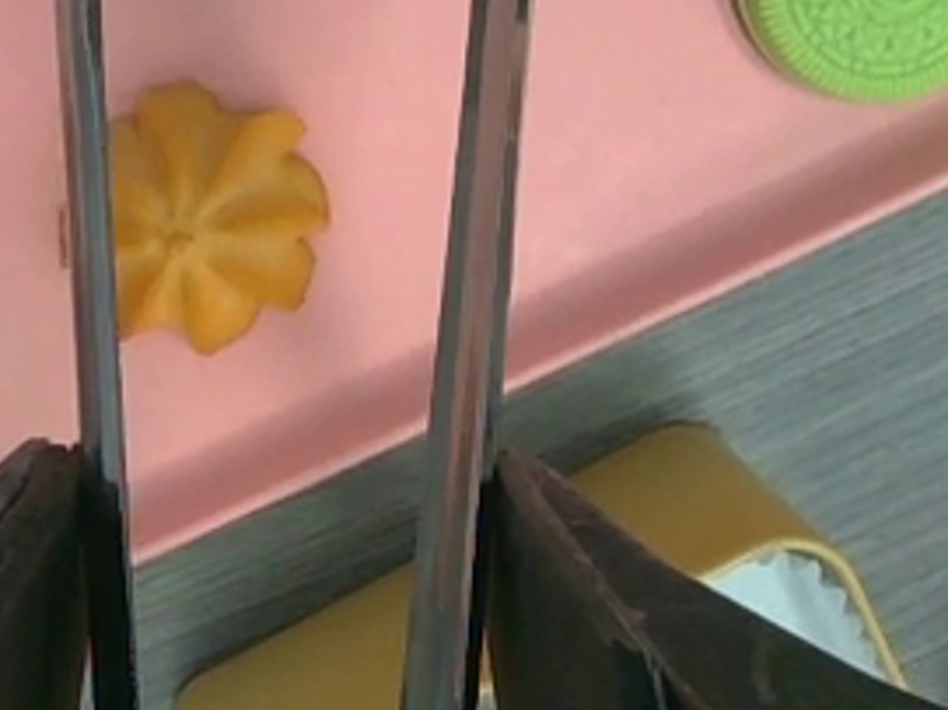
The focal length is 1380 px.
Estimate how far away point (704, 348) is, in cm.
23.8
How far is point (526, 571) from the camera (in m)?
0.117
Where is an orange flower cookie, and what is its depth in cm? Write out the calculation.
Pixel: (222, 211)
Edge pixels: (214, 100), (228, 344)
Size in the image = sqrt((228 - 214)^2 + (344 - 100)^2) = 244 px
Physical size ≈ 3.9 cm
Depth = focal length * physical size / size in the image = 1380 * 3.9 / 244 = 22.1 cm
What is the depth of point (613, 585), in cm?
10.2
